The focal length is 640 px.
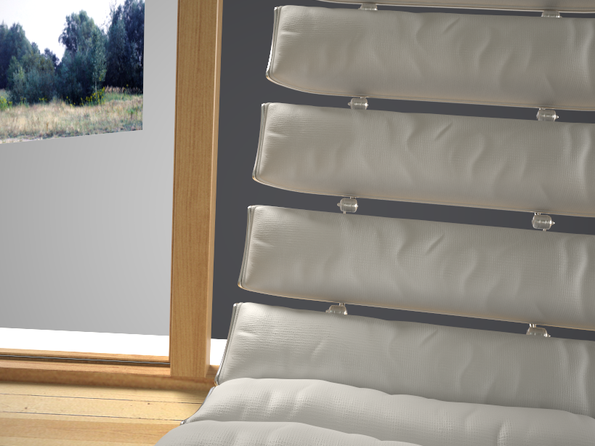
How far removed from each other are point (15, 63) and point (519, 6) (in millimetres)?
21642

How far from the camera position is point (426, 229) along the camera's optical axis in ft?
2.89

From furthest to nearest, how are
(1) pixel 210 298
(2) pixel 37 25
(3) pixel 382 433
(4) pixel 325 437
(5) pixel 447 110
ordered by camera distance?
(2) pixel 37 25 → (1) pixel 210 298 → (5) pixel 447 110 → (3) pixel 382 433 → (4) pixel 325 437

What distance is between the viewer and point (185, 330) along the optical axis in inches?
57.8

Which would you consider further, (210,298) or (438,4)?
(210,298)

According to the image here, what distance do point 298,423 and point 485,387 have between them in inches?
10.9

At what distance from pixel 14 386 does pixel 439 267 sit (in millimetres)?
1072

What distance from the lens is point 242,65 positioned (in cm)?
137

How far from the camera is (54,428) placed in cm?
132

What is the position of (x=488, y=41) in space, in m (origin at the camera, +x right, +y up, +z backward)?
(0.27, 0.26, -0.89)

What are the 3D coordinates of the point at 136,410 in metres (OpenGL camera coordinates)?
(-0.34, -0.39, -1.40)

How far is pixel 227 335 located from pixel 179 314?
0.12m

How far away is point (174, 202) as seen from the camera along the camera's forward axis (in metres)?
1.41

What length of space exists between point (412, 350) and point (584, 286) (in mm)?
239

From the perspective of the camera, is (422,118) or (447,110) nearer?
(422,118)

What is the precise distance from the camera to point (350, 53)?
0.92m

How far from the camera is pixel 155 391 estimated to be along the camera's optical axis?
4.87 feet

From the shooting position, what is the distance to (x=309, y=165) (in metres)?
0.92

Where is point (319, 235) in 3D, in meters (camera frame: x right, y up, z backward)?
(0.03, -0.02, -0.89)

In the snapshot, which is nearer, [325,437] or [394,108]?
[325,437]

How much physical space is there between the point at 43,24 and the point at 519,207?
22828 mm

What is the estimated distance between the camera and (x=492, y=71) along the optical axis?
90cm

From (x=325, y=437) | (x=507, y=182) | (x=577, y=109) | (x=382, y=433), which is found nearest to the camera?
(x=325, y=437)
